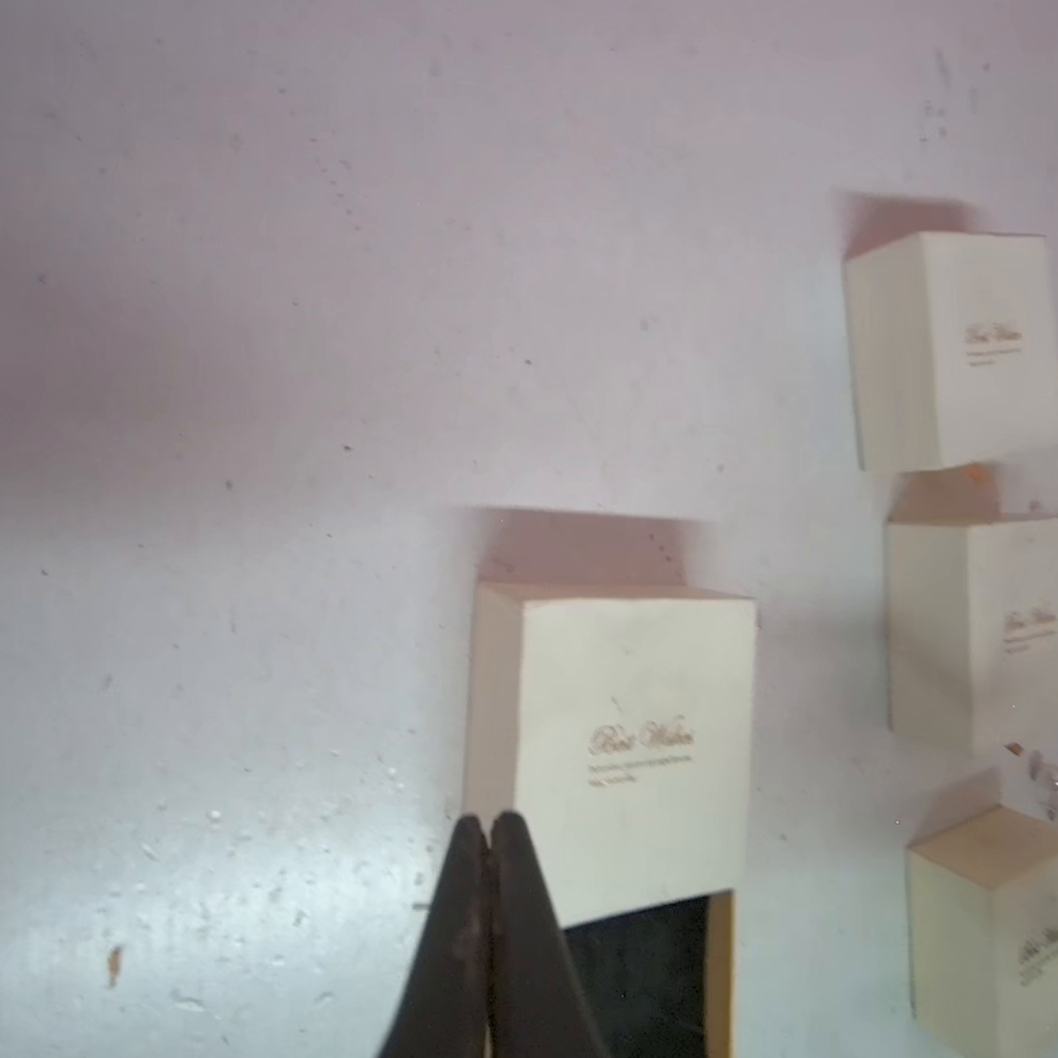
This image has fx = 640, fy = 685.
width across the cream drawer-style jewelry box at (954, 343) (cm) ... 9.5
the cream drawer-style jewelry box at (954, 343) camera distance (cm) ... 26.3
